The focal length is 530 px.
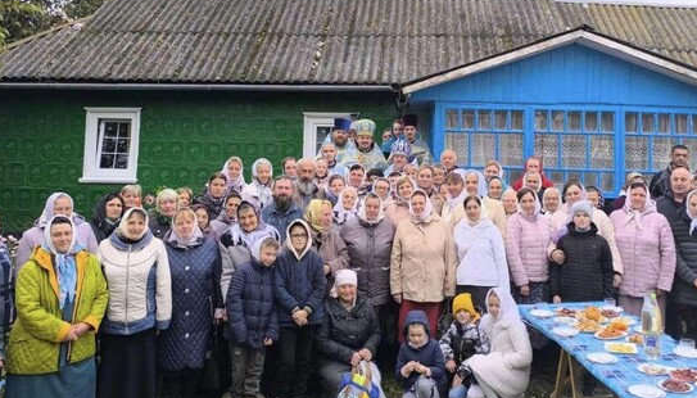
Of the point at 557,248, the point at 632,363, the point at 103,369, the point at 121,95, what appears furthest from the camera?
the point at 121,95

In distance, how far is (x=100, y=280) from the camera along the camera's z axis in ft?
12.2

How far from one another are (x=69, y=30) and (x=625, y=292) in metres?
11.4

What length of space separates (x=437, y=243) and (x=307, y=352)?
56.6 inches

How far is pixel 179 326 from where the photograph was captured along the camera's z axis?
4.05 meters

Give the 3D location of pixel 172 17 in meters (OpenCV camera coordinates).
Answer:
(-3.87, -4.03, 11.94)

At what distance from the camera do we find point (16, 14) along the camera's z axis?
18.4 meters

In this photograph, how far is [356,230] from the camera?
4.77 m

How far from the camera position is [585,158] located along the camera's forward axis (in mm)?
8082

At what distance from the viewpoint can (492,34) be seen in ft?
35.4

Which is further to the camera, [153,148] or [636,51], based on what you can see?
[153,148]

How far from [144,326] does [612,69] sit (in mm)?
7576

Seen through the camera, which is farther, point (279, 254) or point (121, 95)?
point (121, 95)

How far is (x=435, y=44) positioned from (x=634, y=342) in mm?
8248

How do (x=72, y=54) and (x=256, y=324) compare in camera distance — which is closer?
(x=256, y=324)

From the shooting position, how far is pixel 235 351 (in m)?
4.22

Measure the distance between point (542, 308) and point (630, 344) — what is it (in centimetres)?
93

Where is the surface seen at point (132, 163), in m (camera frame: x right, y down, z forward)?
(-4.03, -0.67, 10.21)

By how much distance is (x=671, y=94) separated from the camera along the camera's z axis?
25.9 ft

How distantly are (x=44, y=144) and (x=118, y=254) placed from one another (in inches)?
307

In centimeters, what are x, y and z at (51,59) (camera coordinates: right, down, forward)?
(-550, -260, 1021)

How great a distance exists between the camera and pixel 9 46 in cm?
1037

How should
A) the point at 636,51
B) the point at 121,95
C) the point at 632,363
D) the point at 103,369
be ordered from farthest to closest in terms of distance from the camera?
the point at 121,95 > the point at 636,51 > the point at 103,369 > the point at 632,363
